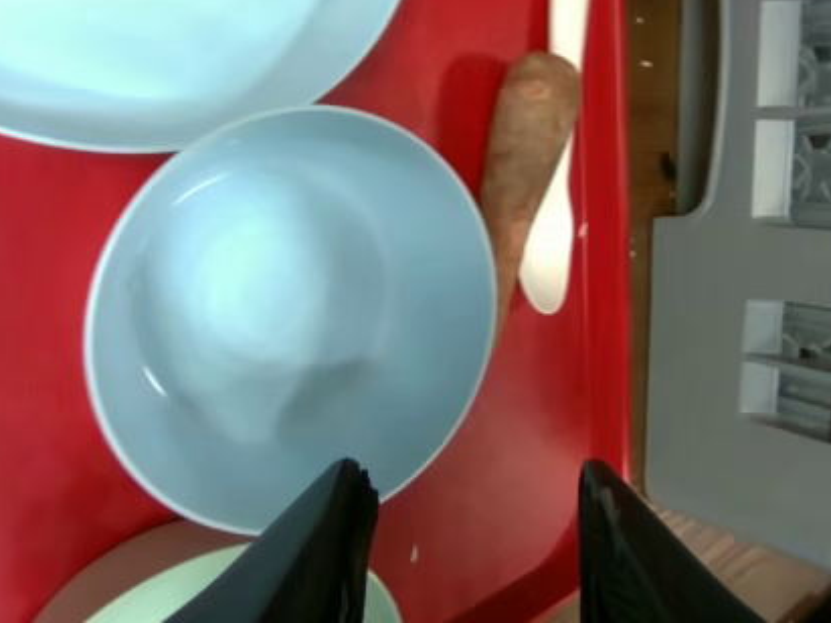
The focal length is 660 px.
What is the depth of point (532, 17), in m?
0.277
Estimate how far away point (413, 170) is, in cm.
20.5
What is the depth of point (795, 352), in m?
0.306
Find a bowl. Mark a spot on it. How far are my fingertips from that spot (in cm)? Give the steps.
Where the fingertips would meet: at (469, 493), depth ≈ 9.5 cm
Bowl: at (288, 320), depth ≈ 22.3 cm
Ahead = object depth - fingertip depth = 22.3 - 9.5 = 12.8 cm
Right of the fingertips ≈ -6.3 cm
Down from the fingertips ≈ -1.4 cm
Distance = √(ahead² + right² + down²) = √(12.8² + (-6.3)² + (-1.4)²) = 14.3 cm
